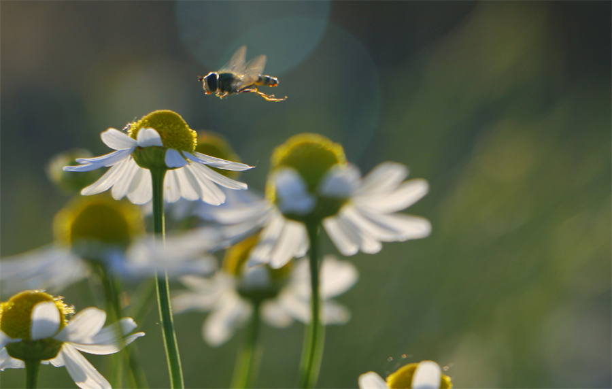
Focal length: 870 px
Q: How far back from the lens is the spot at 379,215? Reply in plain English.
A: The camera is 9.0cm from the spot at 379,215.
Q: How far is the drooping white petal at 394,197 from me, looking through this camera? Reply in plain English.
A: 9.0cm, roughly.
Q: Depth estimate for the hoverfly, please. Reply in plain English.
A: I'd estimate 8.8cm.
